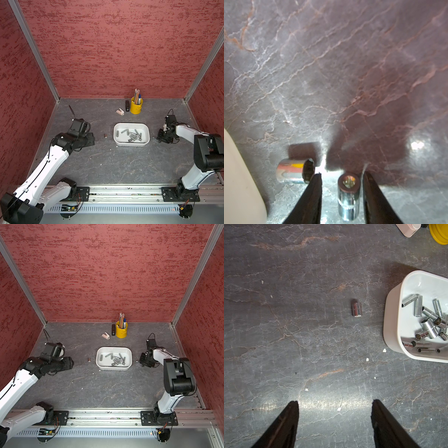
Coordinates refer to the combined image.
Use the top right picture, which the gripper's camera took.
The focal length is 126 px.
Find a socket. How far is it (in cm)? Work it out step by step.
Location: (348, 195)
Opposite edges: (337, 197), (360, 197)
Size in pixels = 360 - 337 = 23 px
Actual size ~ 1.6 cm
Depth = focal length * actual size / size in pixels = 126 * 1.6 / 23 = 8.8 cm
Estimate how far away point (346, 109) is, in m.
0.086
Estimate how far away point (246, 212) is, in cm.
11.3
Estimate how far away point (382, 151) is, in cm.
8.7
